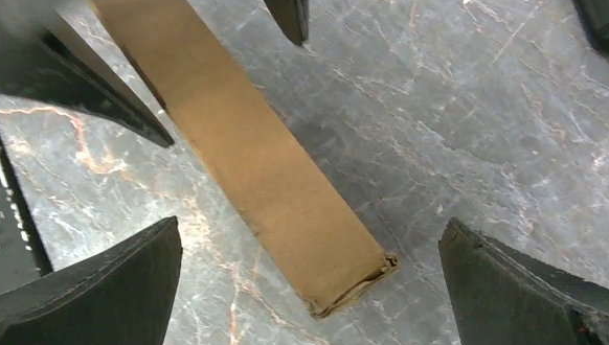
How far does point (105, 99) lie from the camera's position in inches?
5.42

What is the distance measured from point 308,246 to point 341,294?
1.8 cm

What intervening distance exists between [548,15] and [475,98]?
87 millimetres

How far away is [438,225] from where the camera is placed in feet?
0.906

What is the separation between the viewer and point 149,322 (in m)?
0.120

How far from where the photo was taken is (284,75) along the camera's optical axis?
0.311 metres

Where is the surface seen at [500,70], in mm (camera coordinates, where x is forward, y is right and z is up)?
(305, 134, 70)

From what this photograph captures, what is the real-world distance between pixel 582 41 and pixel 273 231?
0.283 m

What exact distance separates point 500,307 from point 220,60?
4.73 inches

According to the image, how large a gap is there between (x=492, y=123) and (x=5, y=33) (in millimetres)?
274

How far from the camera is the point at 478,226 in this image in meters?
0.275

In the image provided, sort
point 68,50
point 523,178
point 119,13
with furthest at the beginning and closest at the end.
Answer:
1. point 523,178
2. point 119,13
3. point 68,50

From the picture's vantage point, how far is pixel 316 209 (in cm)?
14.7

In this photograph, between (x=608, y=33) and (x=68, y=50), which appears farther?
(x=608, y=33)

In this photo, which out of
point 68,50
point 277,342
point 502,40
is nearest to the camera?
point 68,50

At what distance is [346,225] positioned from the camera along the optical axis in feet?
0.478

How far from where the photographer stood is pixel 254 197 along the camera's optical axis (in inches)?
5.83

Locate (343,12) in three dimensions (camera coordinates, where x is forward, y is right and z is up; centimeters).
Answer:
(32.4, 2.8, 11.5)

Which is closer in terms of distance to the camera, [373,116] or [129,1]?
[129,1]

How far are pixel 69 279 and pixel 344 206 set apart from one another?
0.271 ft

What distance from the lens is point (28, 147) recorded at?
1.000 ft

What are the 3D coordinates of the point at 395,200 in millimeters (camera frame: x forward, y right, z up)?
(282, 57, -17)

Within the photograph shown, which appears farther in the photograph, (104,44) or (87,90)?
(104,44)
